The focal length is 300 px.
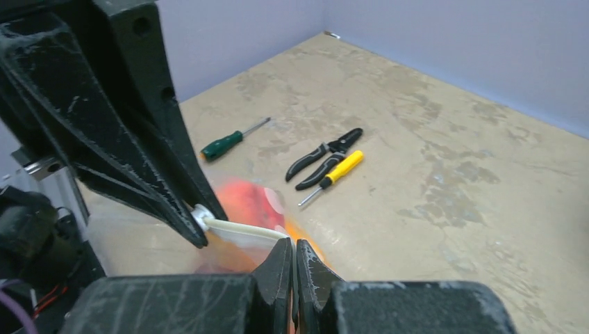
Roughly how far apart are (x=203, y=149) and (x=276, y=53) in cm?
41.7

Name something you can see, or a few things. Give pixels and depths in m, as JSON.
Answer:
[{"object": "zipper strip", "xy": [243, 228], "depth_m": 0.160}, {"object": "green screwdriver", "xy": [229, 142], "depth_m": 0.566}, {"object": "yellow-handled screwdriver", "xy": [336, 170], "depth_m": 0.489}]

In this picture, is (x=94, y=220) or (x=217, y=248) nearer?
(x=217, y=248)

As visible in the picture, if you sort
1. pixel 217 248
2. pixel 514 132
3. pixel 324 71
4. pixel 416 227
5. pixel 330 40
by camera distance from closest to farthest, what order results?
pixel 217 248, pixel 416 227, pixel 514 132, pixel 324 71, pixel 330 40

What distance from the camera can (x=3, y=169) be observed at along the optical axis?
58.3cm

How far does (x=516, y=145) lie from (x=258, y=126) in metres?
0.466

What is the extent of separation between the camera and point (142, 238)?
45.9cm

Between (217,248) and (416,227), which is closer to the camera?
(217,248)

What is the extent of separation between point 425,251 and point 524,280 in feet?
0.380

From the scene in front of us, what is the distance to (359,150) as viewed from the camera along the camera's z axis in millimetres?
538

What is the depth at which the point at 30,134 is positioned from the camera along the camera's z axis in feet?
0.483

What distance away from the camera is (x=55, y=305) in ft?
1.295

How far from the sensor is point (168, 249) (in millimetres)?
442

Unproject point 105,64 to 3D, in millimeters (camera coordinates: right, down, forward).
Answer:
(-79, -43, 121)

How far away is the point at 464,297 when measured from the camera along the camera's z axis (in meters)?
0.032

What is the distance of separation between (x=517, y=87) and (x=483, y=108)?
0.069 metres

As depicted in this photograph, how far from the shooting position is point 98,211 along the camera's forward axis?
50.5 centimetres

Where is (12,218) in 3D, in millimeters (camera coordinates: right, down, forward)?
(-322, 54, 334)
